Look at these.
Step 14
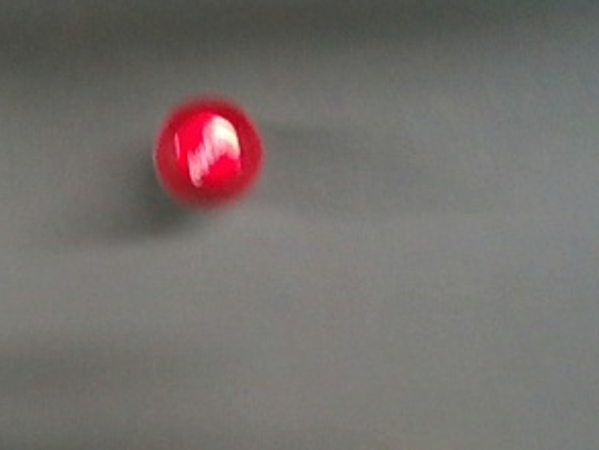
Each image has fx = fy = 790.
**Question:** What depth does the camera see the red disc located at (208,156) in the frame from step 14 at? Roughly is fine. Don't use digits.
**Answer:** three hundred nine millimetres

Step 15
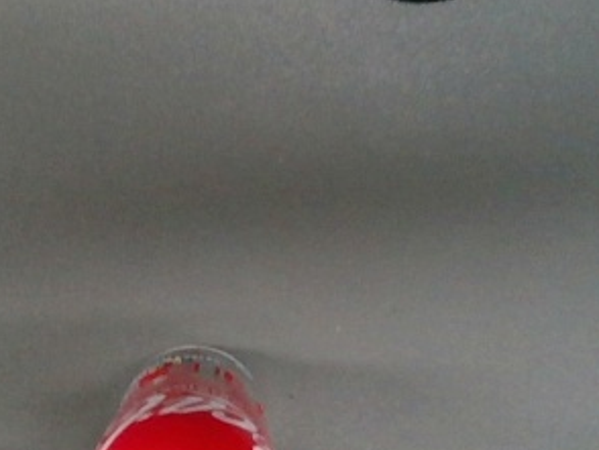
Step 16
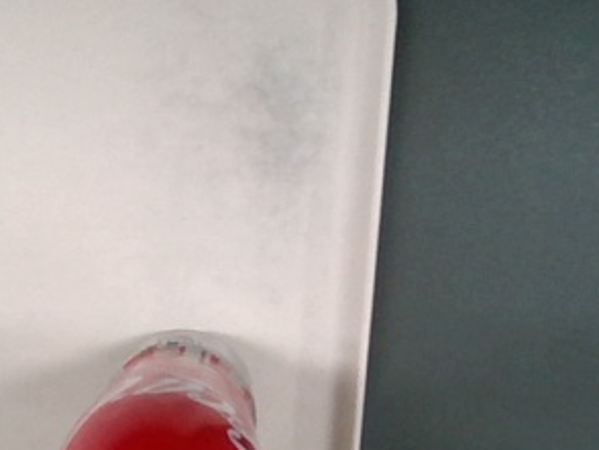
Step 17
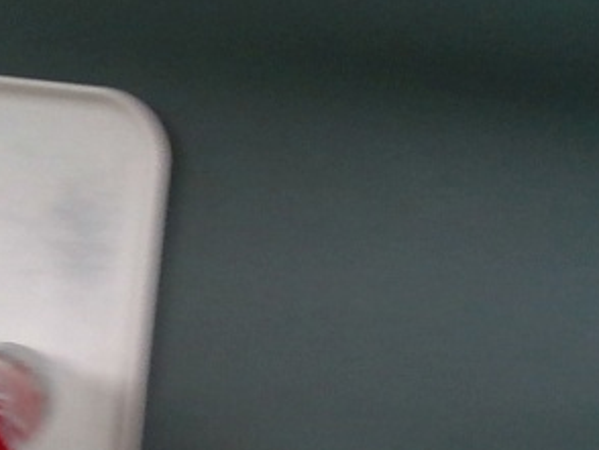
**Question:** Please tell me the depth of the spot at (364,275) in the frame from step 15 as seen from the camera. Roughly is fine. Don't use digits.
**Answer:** two hundred ninety-six millimetres

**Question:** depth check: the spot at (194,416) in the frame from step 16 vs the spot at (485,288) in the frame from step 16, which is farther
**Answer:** the spot at (485,288) in the frame from step 16

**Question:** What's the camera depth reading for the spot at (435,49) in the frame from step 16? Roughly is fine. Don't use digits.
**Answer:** three hundred two millimetres

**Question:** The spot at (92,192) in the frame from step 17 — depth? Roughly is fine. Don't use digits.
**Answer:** three hundred seventy-four millimetres

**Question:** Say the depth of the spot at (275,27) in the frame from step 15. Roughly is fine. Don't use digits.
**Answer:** two hundred ninety-two millimetres

